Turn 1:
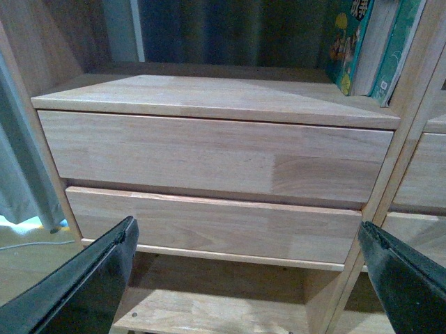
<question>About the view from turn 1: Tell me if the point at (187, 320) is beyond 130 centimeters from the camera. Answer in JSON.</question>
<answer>{"answer": false}</answer>
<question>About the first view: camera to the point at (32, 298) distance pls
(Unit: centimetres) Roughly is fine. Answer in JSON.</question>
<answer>{"answer_cm": 6}</answer>
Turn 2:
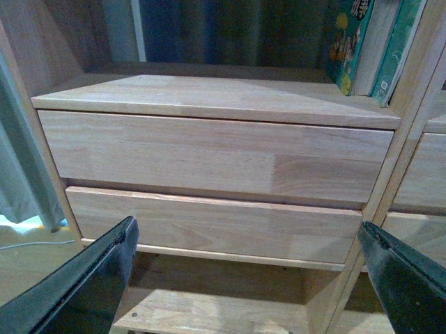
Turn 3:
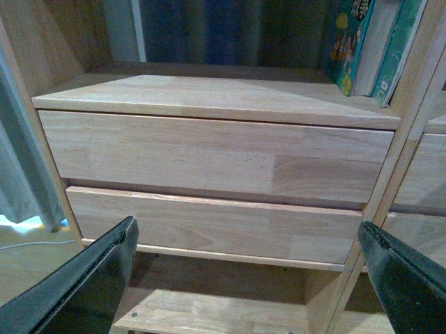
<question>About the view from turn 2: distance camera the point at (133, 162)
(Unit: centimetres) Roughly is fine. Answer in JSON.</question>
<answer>{"answer_cm": 47}</answer>
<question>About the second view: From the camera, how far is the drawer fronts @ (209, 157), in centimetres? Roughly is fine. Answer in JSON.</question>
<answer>{"answer_cm": 45}</answer>
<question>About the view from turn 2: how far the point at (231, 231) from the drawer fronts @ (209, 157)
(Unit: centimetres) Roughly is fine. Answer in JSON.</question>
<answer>{"answer_cm": 16}</answer>
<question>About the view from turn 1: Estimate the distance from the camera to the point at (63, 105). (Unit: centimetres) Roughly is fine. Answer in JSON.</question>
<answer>{"answer_cm": 44}</answer>
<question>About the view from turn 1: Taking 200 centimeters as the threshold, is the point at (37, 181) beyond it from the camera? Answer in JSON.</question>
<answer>{"answer": false}</answer>
